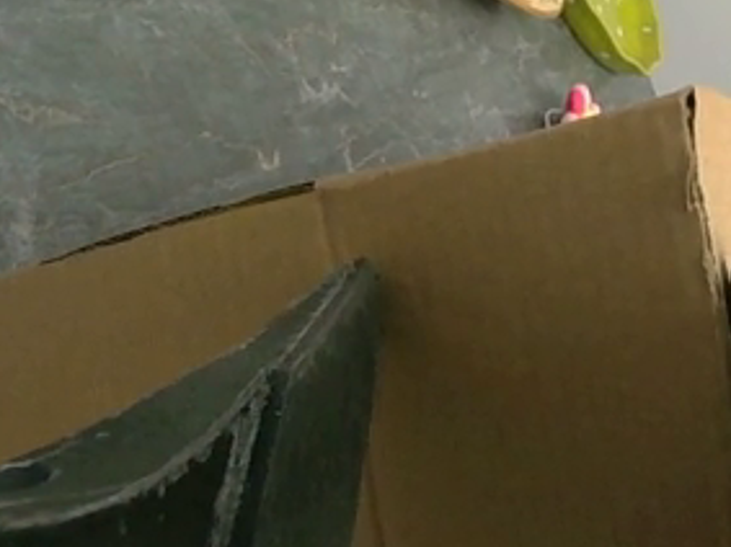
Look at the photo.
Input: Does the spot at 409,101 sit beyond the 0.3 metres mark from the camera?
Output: Yes
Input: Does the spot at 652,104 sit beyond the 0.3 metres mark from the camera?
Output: No
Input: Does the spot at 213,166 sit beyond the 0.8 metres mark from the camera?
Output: No
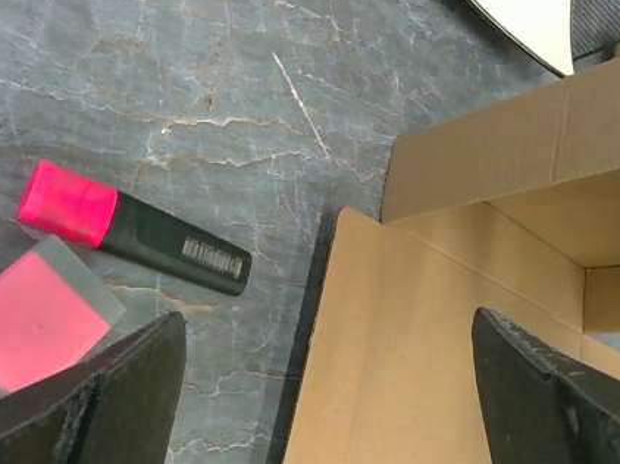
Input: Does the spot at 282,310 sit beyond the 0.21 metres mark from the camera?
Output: Yes
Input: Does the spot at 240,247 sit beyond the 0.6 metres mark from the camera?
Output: No
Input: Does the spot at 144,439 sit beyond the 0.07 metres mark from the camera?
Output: Yes
